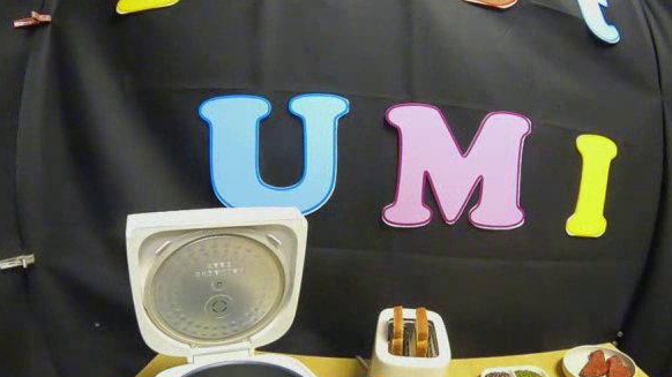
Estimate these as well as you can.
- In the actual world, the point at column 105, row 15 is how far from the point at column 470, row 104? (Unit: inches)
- roughly 37.4 inches
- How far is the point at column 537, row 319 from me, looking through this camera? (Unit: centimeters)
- roughly 79.1 centimeters
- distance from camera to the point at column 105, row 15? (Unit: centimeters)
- roughly 74.6 centimeters
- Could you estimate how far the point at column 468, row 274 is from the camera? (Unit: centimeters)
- roughly 79.9 centimeters
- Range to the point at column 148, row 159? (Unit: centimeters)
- roughly 77.2 centimeters
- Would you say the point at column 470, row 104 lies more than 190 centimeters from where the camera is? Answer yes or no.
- no
